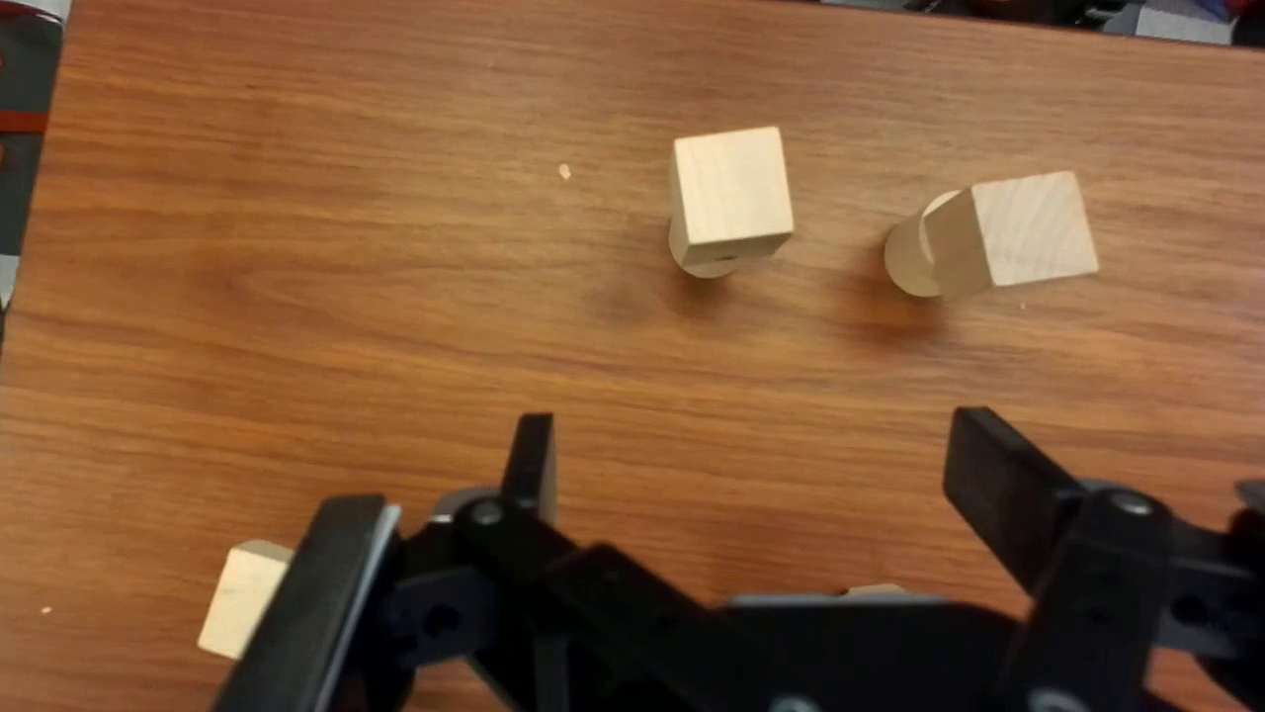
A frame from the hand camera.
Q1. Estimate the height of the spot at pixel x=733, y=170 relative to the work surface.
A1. It's 0.061 m up.

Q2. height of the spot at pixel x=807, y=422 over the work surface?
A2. It's 0.000 m up.

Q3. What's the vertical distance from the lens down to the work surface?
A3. It's 0.259 m up.

